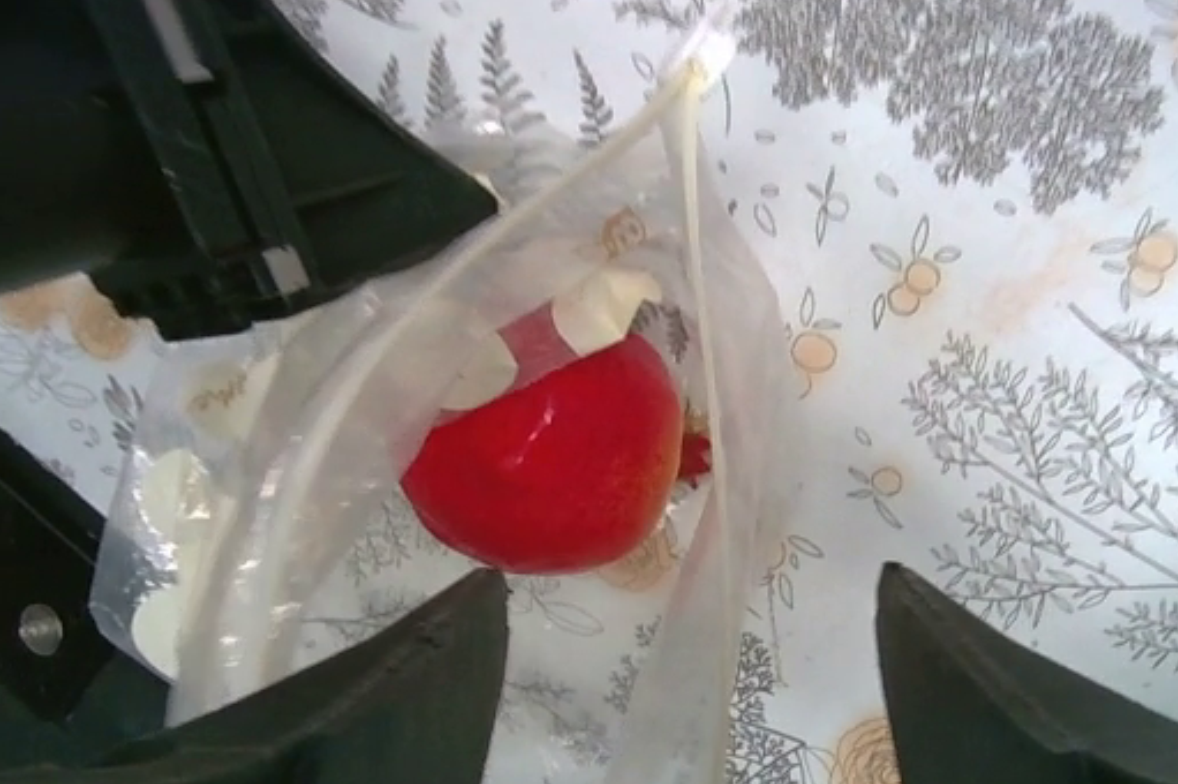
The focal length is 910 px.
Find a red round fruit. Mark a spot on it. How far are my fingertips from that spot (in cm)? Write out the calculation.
Where the fingertips would meet: pixel (690, 590), depth ~ 14.9 cm
Red round fruit: pixel (547, 480), depth ~ 21.2 cm
Forward = object depth - fingertip depth = 21.2 - 14.9 = 6.3 cm
Right of the fingertips ~ -3.4 cm
Down from the fingertips ~ -1.7 cm
Total distance = sqrt(forward**2 + right**2 + down**2) = sqrt(6.3**2 + (-3.4)**2 + (-1.7)**2) = 7.4 cm
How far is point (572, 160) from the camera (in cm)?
27.7
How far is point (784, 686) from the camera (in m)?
0.274
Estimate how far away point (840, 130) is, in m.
0.256
